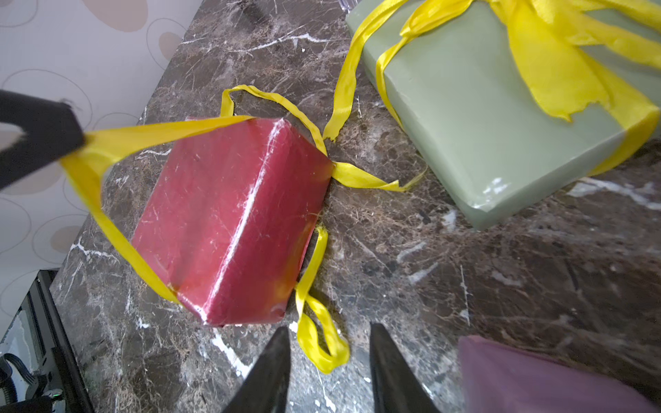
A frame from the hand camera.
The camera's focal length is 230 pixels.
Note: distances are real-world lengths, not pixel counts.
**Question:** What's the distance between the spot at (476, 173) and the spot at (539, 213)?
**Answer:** Approximately 2.9 in

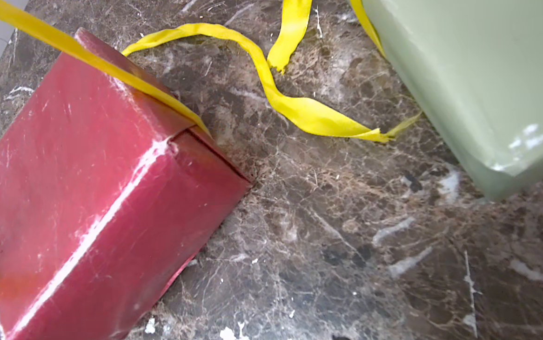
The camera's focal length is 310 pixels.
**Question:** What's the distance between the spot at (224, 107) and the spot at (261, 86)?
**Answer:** Approximately 1.3 in

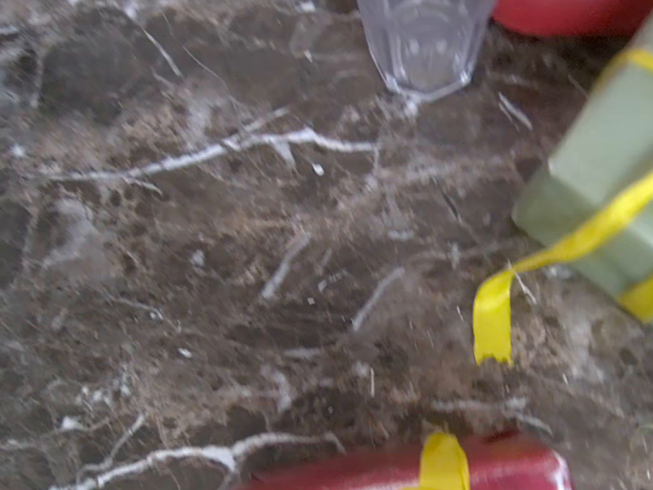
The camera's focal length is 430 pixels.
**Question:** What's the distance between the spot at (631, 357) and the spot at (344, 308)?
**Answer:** Approximately 5.9 in

